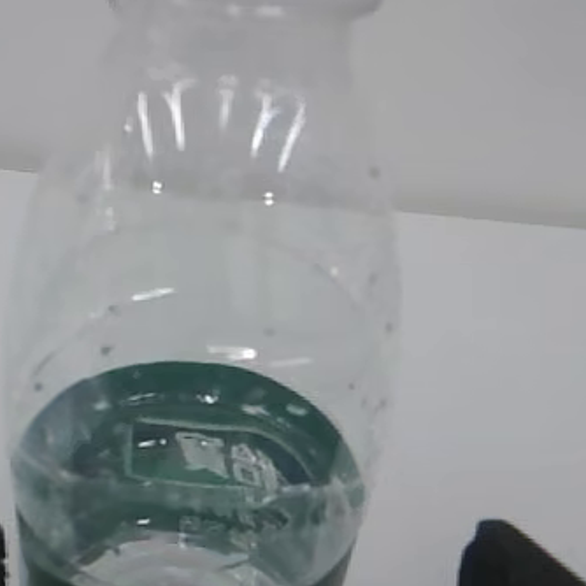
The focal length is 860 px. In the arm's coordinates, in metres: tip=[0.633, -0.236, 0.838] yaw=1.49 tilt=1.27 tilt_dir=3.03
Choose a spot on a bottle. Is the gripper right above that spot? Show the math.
Bottle: pixel (204, 311)
Going straight down, the gripper lands at: (223, 581)
Gap right in the picture ≈ 0.005 m, ignoring height (the point only appears left of the landing spot because of the viewpoint)
Gap up in the picture ≈ 0.187 m
Picture right, in the arm's axes = (cos(yaw), sin(yaw)) = (cos(1.49), sin(1.49)) = (0.081, 0.997)
Picture up, in the arm's axes = (-sin(yaw), cos(yaw)) = (-0.997, 0.081)
Move = gap right × picture right + gap up × picture up = 0.005 × (0.081, 0.997) + 0.187 × (-0.997, 0.081) = (-0.186, 0.020) m
Goal = tip + move = (0.633, -0.236) + (-0.186, 0.020) = (0.447, -0.216) m
Distance to move = √((-0.186)² + 0.020²) = 0.187 m
Lined up (within 0.02 m)? 0.187 ≥ 0.02, so no
